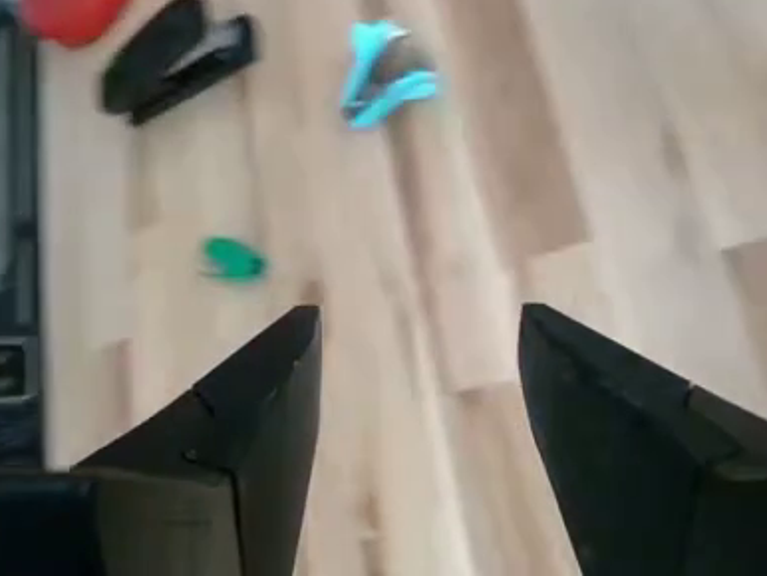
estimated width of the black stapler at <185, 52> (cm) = 5.8
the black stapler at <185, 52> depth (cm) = 39.9
